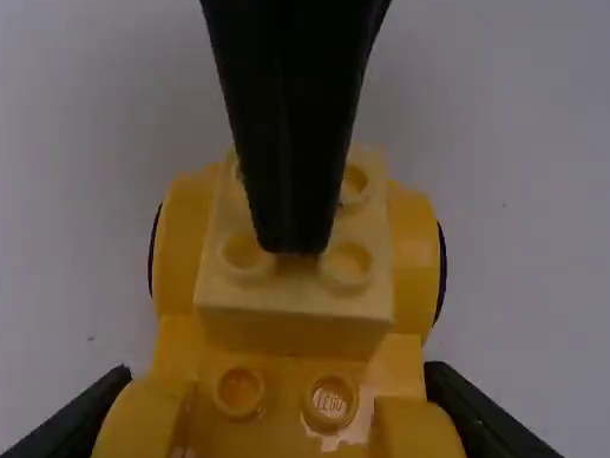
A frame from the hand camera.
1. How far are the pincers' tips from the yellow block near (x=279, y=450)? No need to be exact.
My estimate: 2 centimetres.
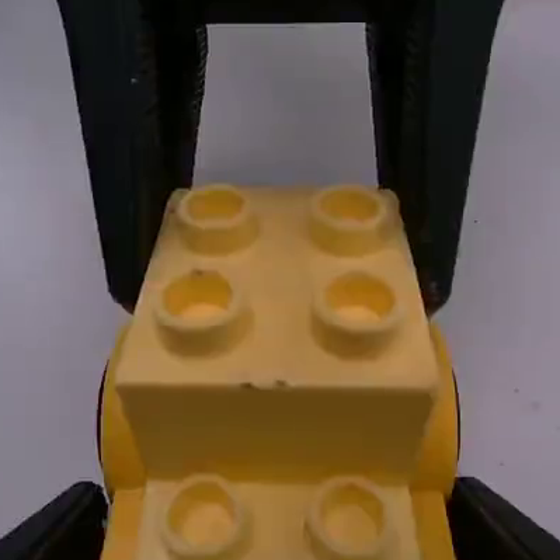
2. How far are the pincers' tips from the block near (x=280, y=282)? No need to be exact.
My estimate: 5 centimetres.
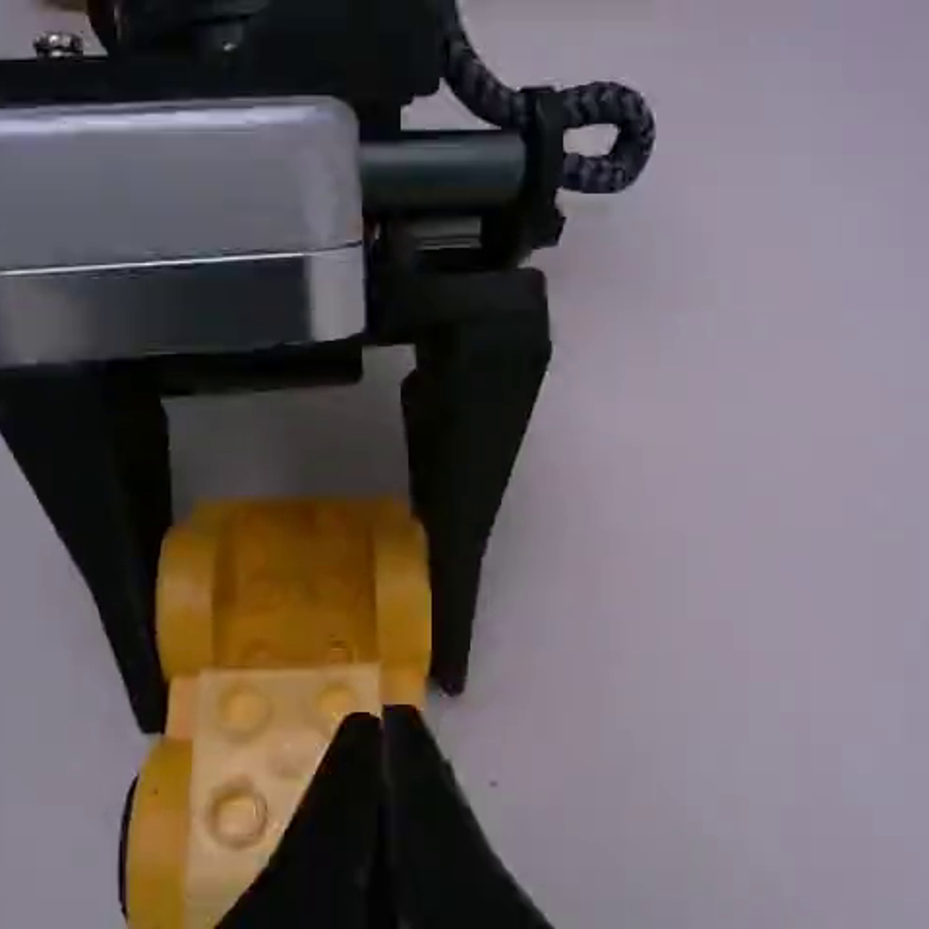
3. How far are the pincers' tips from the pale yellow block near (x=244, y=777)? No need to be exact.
My estimate: 5 centimetres.
